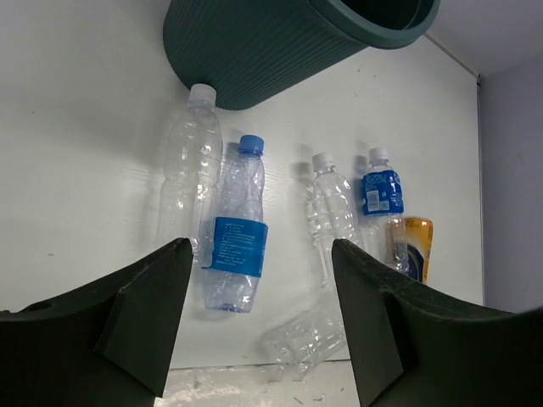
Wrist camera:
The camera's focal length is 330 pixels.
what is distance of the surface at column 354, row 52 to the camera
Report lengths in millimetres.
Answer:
roughly 297 mm
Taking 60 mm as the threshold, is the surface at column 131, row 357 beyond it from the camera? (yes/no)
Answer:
yes
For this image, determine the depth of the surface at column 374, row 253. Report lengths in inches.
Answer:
roughly 22.4 in
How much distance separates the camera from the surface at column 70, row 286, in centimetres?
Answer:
roughly 32.4 cm
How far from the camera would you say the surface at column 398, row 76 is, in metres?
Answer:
roughly 0.675 m
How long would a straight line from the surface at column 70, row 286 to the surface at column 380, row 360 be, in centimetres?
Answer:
roughly 33.3 cm
